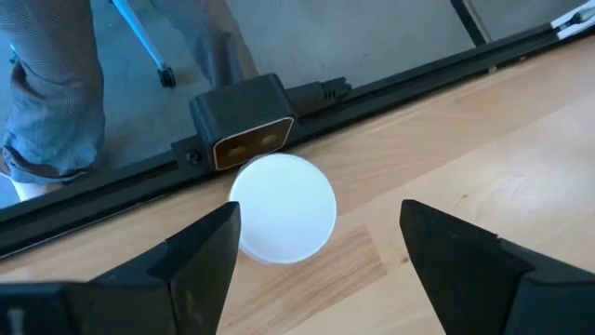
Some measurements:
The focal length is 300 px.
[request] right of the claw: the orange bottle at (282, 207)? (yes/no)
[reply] no
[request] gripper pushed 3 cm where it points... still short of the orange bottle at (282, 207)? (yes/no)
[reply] no
